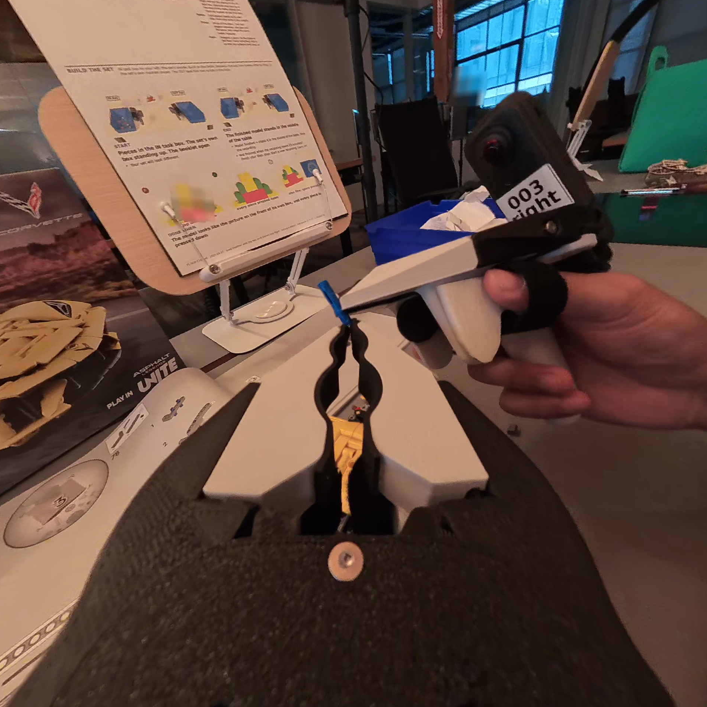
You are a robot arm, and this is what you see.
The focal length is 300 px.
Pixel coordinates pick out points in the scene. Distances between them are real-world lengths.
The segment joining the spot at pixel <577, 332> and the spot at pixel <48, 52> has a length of 546 millimetres.
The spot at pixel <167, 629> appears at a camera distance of 42 millimetres.
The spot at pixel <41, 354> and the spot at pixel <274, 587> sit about 409 millimetres from each other.
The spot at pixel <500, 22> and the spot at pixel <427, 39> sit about 1235 millimetres from each other.
